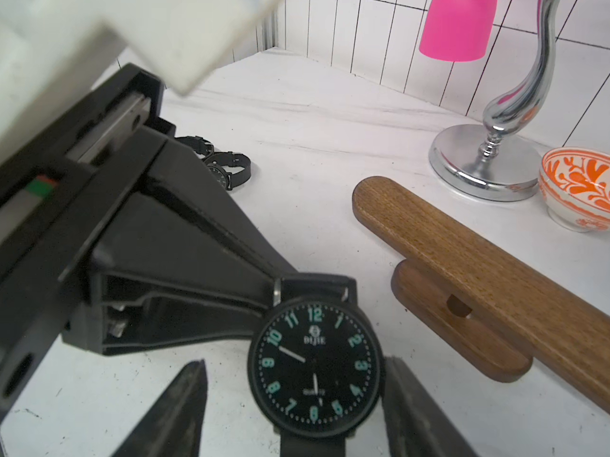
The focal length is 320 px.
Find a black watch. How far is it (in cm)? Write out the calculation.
Location: (314, 362)
Endpoints: (248, 377), (383, 377)
Size in pixels = 383 - 248 = 135 px
Real size ~ 3.6 cm
Depth = focal length * real size / size in pixels = 320 * 3.6 / 135 = 8.5 cm
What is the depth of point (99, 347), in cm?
10.4
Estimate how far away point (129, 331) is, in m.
0.111
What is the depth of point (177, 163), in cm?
10.2
